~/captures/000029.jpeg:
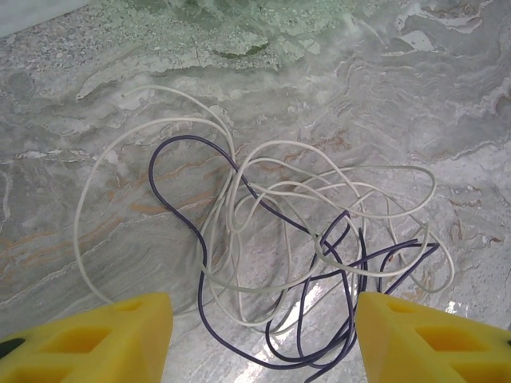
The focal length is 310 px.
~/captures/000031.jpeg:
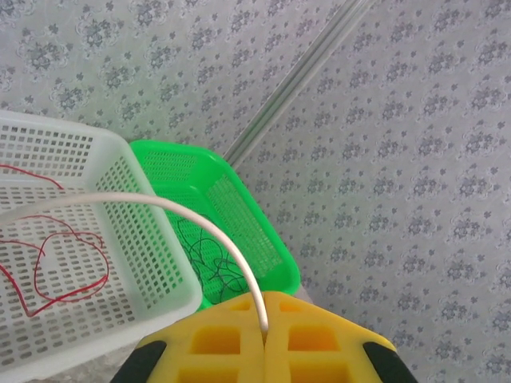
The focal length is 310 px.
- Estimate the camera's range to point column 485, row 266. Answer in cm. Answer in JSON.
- {"value_cm": 61.1}
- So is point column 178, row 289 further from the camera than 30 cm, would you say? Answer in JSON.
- {"value": true}
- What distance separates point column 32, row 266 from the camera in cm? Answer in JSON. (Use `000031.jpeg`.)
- {"value_cm": 40.7}
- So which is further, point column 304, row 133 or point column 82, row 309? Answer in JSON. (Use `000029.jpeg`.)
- {"value": "point column 304, row 133"}
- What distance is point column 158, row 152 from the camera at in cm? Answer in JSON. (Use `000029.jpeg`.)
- {"value_cm": 16.2}
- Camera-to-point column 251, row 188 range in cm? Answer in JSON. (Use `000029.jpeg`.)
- {"value_cm": 17.4}
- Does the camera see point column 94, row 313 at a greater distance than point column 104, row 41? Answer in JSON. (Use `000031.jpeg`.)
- {"value": false}
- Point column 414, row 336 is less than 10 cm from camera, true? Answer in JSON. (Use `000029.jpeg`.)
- {"value": true}
